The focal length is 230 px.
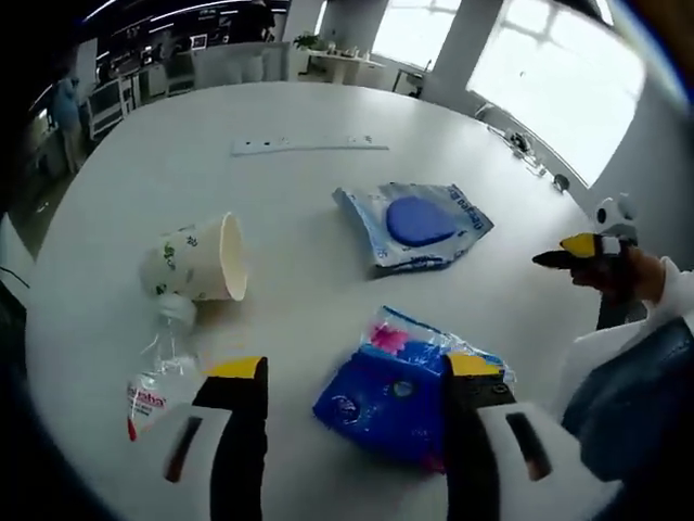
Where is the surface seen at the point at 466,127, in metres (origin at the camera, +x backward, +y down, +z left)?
(-0.819, -0.589, -0.511)

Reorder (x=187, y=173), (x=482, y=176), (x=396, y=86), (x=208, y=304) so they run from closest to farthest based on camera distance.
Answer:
(x=208, y=304)
(x=187, y=173)
(x=482, y=176)
(x=396, y=86)

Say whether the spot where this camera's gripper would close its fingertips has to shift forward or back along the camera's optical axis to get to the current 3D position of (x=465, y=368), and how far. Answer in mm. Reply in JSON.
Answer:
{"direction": "back", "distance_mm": 37}

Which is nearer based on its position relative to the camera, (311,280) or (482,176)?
(311,280)

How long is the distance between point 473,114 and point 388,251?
1768 millimetres

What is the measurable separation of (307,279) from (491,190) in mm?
467

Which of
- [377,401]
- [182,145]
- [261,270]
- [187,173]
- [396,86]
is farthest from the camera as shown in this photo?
[396,86]

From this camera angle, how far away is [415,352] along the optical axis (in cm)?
15.9

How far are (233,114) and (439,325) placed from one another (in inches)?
22.19

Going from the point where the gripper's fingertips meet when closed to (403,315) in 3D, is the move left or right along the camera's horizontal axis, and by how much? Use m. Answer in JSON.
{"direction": "right", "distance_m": 0.045}

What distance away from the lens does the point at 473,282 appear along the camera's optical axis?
0.253 metres

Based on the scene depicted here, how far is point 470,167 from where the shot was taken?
0.485 metres

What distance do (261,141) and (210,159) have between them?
0.095 m

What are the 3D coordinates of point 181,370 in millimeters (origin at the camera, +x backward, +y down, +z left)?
(-96, 68, 104)

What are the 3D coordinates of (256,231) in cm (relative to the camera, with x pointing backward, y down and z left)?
(-22.2, -2.7, 10.1)

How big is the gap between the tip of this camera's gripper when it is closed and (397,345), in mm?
56

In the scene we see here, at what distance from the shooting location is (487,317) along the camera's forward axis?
0.747 ft

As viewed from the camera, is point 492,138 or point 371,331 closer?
point 371,331

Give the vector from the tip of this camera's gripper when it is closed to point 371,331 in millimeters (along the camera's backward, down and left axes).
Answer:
(-51, 8, -17)

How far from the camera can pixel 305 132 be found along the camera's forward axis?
1.243 feet

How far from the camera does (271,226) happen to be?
0.760 ft

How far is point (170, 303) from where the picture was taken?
0.118m

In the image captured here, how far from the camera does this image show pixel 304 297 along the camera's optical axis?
0.635 ft

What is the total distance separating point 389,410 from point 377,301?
104 mm

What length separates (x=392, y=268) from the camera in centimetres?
23.4

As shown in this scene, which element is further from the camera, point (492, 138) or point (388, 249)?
point (492, 138)

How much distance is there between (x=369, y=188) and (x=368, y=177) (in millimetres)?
51
